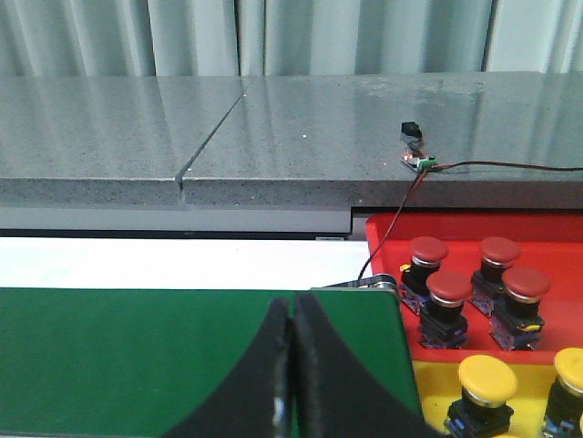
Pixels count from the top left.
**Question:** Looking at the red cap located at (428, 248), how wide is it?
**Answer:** 36 millimetres.

